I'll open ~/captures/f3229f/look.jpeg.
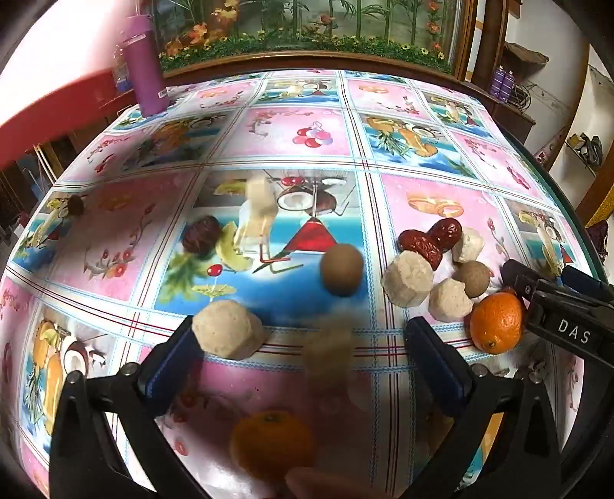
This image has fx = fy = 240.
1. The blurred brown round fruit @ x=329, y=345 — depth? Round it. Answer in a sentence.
In camera coordinates, the blurred brown round fruit @ x=329, y=345 has a depth of 0.10 metres.
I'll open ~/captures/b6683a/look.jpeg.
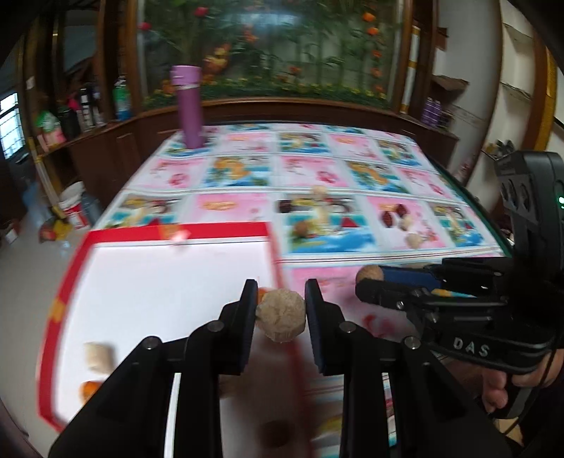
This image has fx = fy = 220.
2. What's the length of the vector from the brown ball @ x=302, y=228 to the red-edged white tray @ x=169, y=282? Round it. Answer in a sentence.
The estimated distance from the red-edged white tray @ x=169, y=282 to the brown ball @ x=302, y=228 is 0.18 metres.
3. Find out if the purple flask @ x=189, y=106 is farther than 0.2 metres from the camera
Yes
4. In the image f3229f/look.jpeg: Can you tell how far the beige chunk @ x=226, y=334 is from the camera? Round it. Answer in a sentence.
The camera is separated from the beige chunk @ x=226, y=334 by 0.09 metres.
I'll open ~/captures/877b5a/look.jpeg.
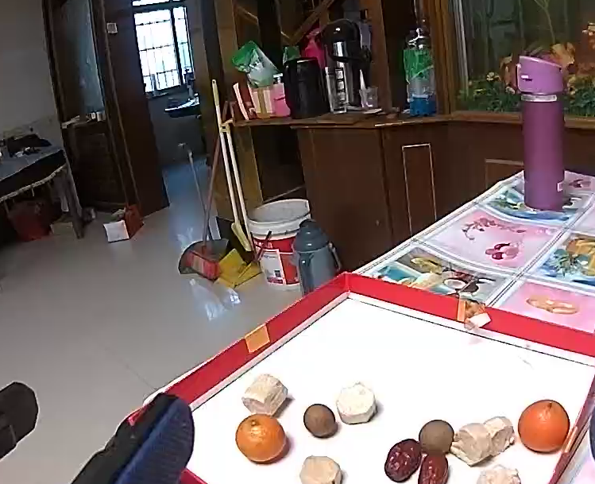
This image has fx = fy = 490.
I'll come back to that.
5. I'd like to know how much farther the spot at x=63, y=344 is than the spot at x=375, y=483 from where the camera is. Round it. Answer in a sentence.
The camera's distance to the spot at x=63, y=344 is greater than its distance to the spot at x=375, y=483 by 1.79 metres.
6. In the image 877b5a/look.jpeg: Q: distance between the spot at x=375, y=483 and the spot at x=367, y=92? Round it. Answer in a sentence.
The real-world distance between the spot at x=375, y=483 and the spot at x=367, y=92 is approximately 1.78 metres.
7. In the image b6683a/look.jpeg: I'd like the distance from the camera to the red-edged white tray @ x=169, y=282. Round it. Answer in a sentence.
The estimated depth of the red-edged white tray @ x=169, y=282 from the camera is 0.21 metres.
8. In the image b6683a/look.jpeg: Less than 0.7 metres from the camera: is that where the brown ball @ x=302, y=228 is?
Yes
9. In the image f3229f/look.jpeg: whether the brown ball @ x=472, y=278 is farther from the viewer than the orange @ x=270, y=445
Yes
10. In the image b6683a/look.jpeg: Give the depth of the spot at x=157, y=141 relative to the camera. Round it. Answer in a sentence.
The estimated depth of the spot at x=157, y=141 from the camera is 1.18 metres.
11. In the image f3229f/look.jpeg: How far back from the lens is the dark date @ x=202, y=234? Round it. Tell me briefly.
The camera depth at the dark date @ x=202, y=234 is 0.15 metres.
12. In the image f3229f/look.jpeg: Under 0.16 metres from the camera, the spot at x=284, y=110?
No
